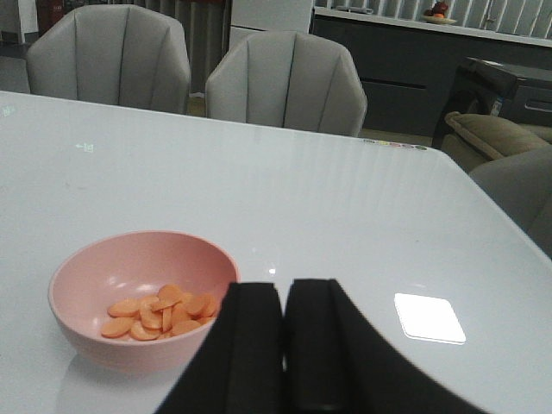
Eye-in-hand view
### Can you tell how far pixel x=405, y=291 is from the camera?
17.5in.

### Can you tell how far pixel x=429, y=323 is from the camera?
15.9in.

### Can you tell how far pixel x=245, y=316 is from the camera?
3.9in.

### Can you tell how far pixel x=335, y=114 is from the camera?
50.3in.

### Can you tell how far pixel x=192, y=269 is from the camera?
14.9in.

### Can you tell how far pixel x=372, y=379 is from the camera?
2.8in.

